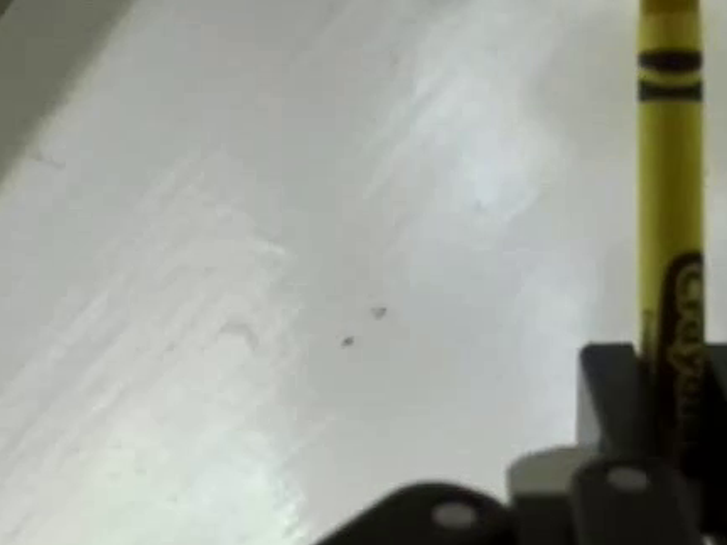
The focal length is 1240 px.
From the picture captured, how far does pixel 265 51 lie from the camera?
0.617 ft

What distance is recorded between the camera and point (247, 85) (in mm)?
192

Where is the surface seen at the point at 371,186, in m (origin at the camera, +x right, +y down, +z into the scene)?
(0.002, -0.015, 0.210)

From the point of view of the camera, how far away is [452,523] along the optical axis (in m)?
0.117

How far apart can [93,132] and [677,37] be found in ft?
0.302

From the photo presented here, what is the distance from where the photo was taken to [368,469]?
0.266 metres

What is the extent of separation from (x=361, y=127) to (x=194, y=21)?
0.109ft

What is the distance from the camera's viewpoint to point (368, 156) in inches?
8.08

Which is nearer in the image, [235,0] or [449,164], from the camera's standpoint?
[235,0]

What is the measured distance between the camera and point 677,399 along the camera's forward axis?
15.4 centimetres

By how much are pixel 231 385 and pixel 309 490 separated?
0.130 ft

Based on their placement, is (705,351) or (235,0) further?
(235,0)

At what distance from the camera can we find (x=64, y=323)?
22.2 centimetres

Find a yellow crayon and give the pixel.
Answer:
[672, 137]

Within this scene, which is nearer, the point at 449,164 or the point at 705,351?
the point at 705,351

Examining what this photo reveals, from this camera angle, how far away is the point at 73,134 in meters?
0.194

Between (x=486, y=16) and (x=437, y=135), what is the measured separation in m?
0.024

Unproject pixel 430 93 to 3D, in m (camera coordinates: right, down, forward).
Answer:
(0.011, -0.029, 0.198)

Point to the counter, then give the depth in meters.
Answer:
(309, 238), 0.216 meters
